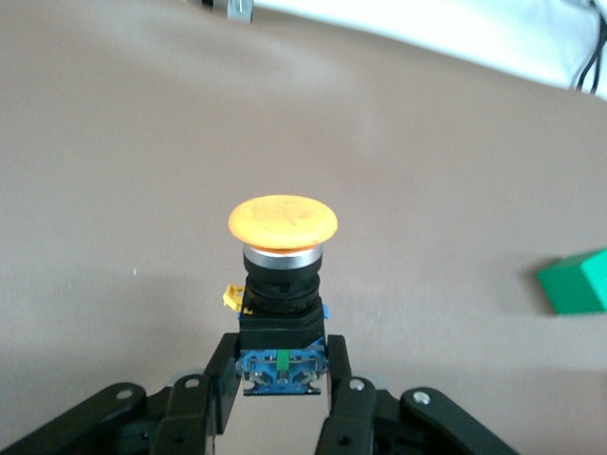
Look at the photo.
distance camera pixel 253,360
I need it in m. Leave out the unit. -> 0.141
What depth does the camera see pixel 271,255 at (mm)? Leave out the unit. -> 127
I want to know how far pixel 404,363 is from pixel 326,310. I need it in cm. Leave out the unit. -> 19.0
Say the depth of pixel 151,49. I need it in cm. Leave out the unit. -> 32.6
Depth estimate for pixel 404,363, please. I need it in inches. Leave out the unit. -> 12.4
